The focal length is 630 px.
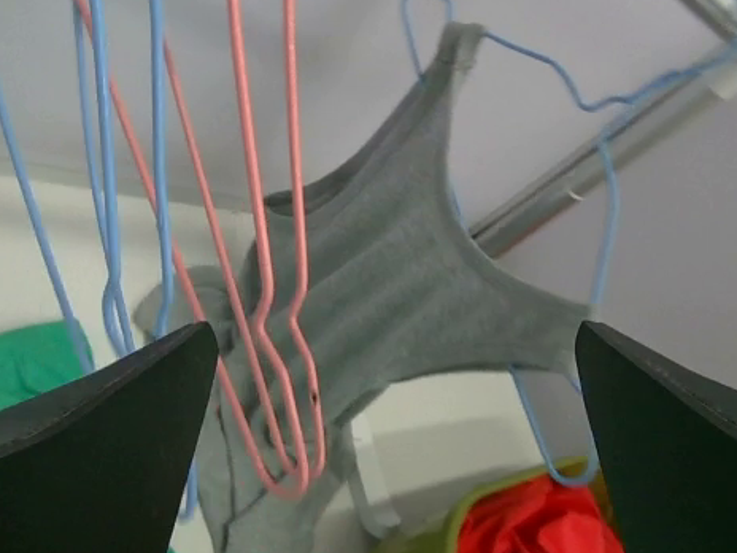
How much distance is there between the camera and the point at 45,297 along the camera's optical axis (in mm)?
545

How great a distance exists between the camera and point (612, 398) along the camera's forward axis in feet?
0.409

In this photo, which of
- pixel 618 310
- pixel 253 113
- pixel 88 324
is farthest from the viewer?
pixel 618 310

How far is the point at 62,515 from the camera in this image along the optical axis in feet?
0.285

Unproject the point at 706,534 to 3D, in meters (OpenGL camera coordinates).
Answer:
(0.048, -0.037, -0.086)

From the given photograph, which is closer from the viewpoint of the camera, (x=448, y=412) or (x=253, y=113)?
(x=253, y=113)

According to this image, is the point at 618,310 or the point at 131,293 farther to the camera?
the point at 618,310

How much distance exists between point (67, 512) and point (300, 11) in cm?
51.6

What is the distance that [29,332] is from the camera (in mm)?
514

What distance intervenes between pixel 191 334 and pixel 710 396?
0.334ft

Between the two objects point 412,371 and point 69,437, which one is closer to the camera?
point 69,437

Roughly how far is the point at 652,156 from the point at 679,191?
0.064 m

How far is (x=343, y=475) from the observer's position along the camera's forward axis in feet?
2.085

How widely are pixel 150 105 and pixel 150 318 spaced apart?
19.7cm

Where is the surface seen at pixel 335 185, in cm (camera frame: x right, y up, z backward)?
(-2.9, 8.2, -56.0)

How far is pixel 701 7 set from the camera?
1.029ft

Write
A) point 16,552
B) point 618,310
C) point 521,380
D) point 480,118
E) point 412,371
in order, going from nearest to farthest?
point 16,552 < point 412,371 < point 480,118 < point 618,310 < point 521,380

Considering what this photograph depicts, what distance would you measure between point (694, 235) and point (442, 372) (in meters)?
0.502

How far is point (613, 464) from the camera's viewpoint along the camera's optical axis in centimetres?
12.4

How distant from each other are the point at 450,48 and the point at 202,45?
224 mm

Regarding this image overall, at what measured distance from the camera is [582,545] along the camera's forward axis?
0.587 meters

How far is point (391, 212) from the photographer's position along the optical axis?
48.9 centimetres

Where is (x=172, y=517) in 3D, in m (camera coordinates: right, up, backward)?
(-0.039, -0.048, -0.126)
